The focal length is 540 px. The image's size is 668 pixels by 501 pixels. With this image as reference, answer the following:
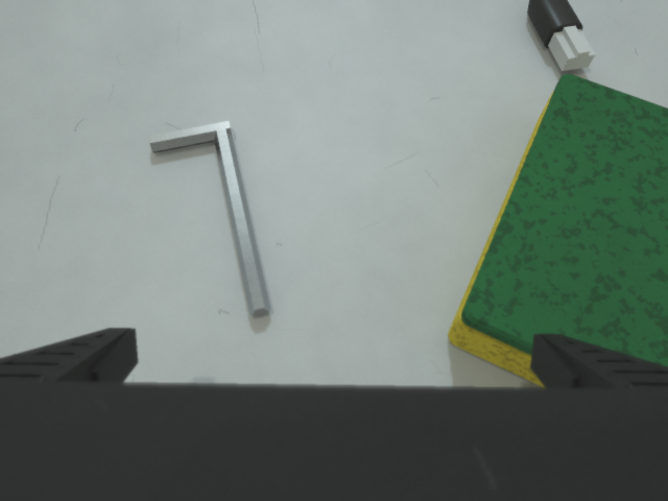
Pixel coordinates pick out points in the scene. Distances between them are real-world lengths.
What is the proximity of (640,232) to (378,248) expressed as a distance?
8.0cm

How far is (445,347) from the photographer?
0.169 m

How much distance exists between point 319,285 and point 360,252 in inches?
0.73

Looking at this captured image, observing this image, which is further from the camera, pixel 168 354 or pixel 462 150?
pixel 462 150

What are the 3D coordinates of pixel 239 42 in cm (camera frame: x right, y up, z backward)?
(-4.0, 8.8, -22.7)

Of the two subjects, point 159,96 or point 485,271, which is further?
point 159,96

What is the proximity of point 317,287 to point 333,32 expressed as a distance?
118 mm

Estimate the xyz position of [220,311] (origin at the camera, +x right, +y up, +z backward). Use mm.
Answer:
(-36, -20, -173)

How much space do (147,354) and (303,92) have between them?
4.57 inches

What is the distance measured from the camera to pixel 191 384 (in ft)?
0.215

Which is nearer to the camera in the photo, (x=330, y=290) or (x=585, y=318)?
(x=585, y=318)

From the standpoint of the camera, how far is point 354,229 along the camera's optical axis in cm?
18.7

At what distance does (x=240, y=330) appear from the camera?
0.170m

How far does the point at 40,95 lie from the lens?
8.34 inches

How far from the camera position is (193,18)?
0.233 metres

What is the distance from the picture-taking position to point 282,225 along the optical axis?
18.7 centimetres

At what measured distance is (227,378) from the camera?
0.535ft
